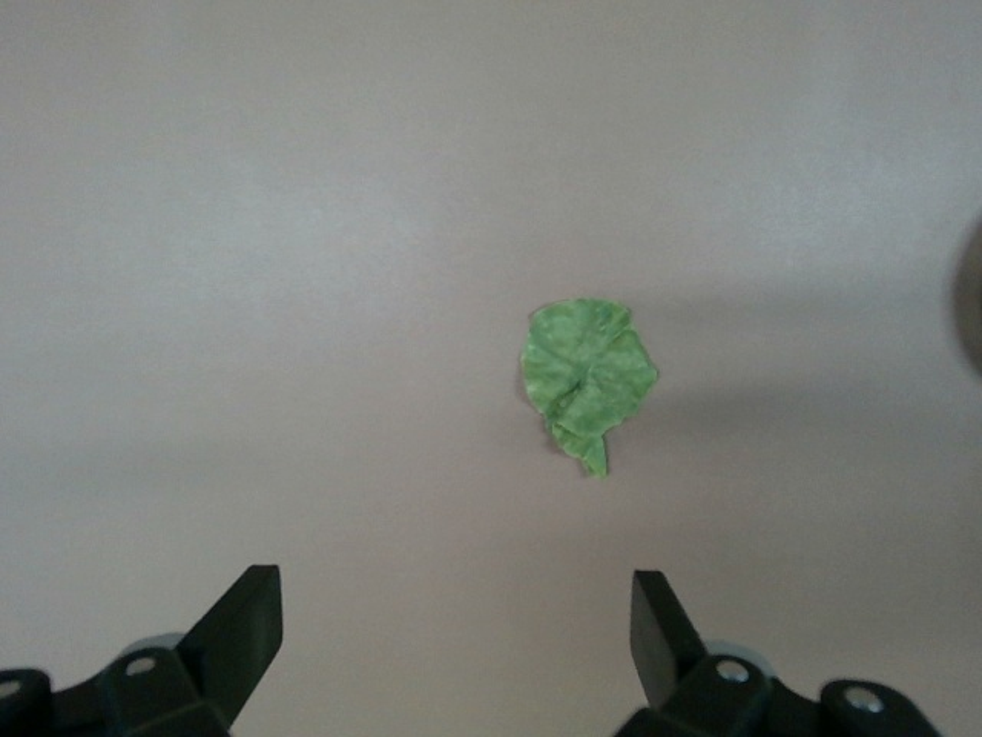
### Distance of the leaf at x=588, y=372 from the gripper fingertips?
34.3 cm

